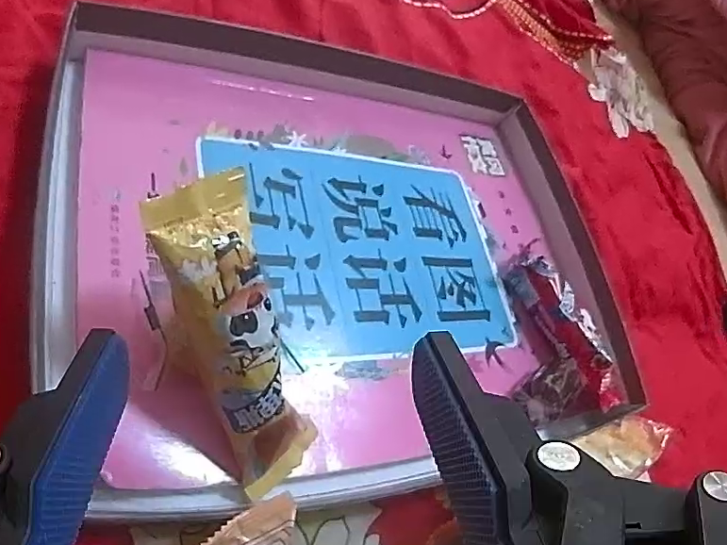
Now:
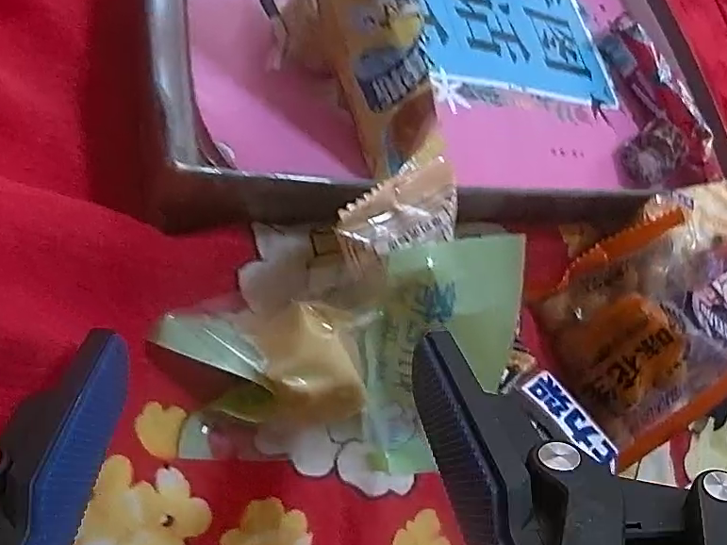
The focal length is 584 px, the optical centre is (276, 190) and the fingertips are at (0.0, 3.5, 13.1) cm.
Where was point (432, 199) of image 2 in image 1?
[271, 532]
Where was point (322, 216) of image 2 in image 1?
[188, 521]
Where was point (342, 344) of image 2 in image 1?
out of view
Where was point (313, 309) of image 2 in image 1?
out of view
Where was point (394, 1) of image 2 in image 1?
[249, 353]
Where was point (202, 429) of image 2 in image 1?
out of view
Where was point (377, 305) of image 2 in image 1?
out of view
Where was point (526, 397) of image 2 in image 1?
out of view
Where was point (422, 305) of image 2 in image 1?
out of view
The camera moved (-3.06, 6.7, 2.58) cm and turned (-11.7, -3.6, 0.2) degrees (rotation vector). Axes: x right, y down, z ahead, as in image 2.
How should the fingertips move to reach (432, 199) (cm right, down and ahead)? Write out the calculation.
Same point in image 1: (271, 532)
Lens distortion: too large to triangulate
Depth ≈ 14.5 cm
Right of the camera = (x − centre x) × depth ÷ focal length = (432 − 276) × 14.5 ÷ 584 = 3.9 cm
Down from the camera = (y − centre y) × depth ÷ focal length = (199 − 190) × 14.5 ÷ 584 = 0.2 cm
From the fingertips = (right, down, depth) − fingertips = (3.9, 0.2, 14.5) − (0.0, 3.5, 13.1) = (3.9, -3.3, 1.4) cm
Between the fingers? no
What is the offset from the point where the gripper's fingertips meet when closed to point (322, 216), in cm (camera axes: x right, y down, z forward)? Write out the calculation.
Same point in image 1: (188, 521)
Lens distortion: too large to triangulate
Depth ≈ 16.6 cm
Right of the camera = (x − centre x) × depth ÷ focal length = (322 − 276) × 16.6 ÷ 584 = 1.3 cm
Down from the camera = (y − centre y) × depth ÷ focal length = (216 − 190) × 16.6 ÷ 584 = 0.7 cm
From the fingertips = (right, down, depth) − fingertips = (1.3, 0.7, 16.6) − (0.0, 3.5, 13.1) = (1.3, -2.8, 3.5) cm
Between the fingers? no
